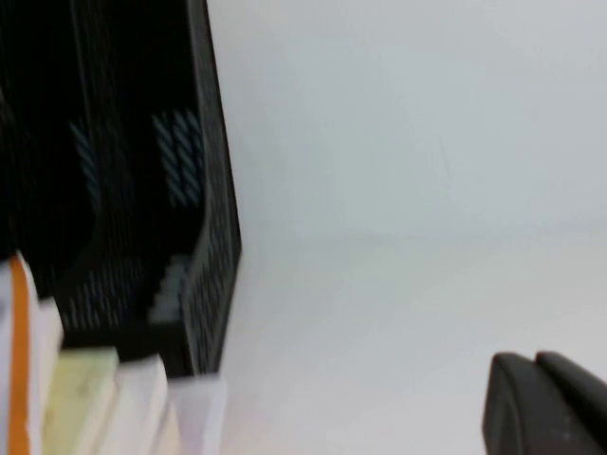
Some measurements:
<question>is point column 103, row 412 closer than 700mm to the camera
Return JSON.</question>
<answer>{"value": true}</answer>
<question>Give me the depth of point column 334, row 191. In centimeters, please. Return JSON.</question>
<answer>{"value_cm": 62.0}</answer>
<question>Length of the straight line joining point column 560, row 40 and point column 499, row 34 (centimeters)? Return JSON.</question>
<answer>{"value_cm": 6.0}</answer>
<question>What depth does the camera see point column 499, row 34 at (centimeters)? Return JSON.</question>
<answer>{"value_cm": 55.9}</answer>
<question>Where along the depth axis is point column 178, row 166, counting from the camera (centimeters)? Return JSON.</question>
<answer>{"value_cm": 59.0}</answer>
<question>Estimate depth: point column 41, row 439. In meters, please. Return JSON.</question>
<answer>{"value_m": 0.260}</answer>
